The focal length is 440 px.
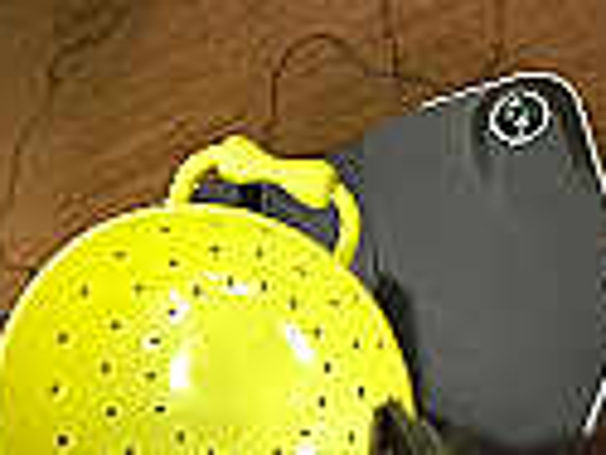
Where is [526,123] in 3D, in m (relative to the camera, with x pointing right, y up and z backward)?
(0.218, 0.102, -0.410)

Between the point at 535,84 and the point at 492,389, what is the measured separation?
11.68 inches

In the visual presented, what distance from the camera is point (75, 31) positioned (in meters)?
1.302

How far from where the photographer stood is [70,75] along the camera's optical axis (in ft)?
4.236

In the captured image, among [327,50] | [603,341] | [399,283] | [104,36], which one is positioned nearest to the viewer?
[603,341]

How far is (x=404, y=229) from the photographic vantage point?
45.8 cm

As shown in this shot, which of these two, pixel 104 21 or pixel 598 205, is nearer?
pixel 598 205

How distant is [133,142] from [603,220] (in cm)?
101.2

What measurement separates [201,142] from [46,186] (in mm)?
538

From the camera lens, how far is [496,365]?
0.379 m

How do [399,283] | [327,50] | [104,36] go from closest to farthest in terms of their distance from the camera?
[399,283]
[327,50]
[104,36]

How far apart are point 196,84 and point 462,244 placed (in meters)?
0.802

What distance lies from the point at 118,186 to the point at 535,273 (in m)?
0.972

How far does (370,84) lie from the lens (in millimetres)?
803

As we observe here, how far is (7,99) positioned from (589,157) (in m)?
1.596

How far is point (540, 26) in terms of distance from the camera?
0.672 metres

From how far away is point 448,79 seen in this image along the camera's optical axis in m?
0.726

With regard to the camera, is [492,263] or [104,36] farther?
[104,36]

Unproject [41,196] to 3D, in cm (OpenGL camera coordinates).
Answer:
(-70.2, 8.5, -125.2)

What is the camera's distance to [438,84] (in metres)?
0.731

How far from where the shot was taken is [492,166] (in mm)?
424

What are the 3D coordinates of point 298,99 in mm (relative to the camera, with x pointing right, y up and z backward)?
(-8, 257, -879)

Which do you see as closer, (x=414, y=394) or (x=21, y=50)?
(x=414, y=394)
